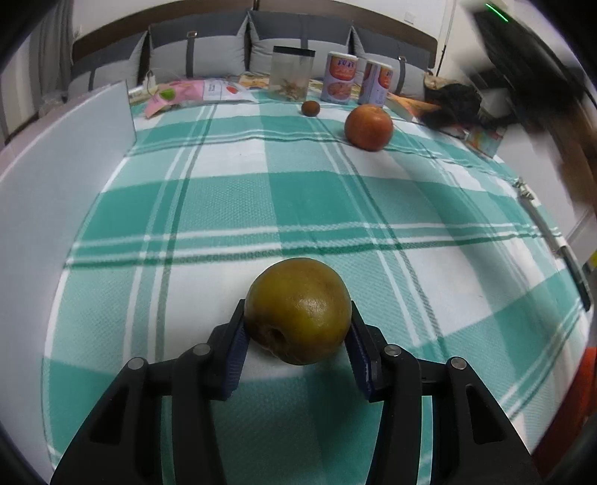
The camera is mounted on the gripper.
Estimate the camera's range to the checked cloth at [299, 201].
19.1 centimeters
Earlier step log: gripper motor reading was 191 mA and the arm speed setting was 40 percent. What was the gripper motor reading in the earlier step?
191 mA
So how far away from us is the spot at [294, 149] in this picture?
25.2 centimeters
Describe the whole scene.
A gripper holds a round, brownish-green, fruit-like object over a table covered with a green and white checked cloth. Farther back are a reddish-orange round object, a small brown one, a clear container, two cans and a pink packet. Grey cushions line a seat behind the table, and a blurry dark object is at the upper right.
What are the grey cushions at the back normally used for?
They are normally used for leaning on comfortably while sitting.
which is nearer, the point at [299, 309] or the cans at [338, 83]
The point at [299, 309]
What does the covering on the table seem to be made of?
It seems to be made of woven fabric.
